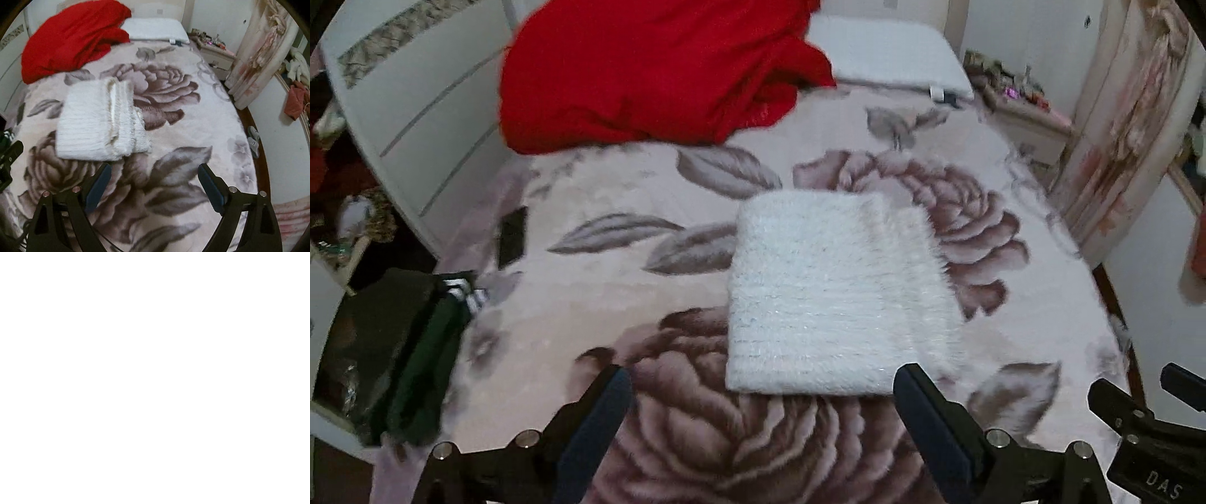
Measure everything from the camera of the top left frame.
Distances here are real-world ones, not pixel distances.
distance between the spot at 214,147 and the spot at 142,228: 39.9 centimetres
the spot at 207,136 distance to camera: 45.7 centimetres
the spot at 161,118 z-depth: 46.9 centimetres
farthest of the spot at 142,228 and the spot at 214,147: the spot at 214,147
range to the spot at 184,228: 28.6 centimetres
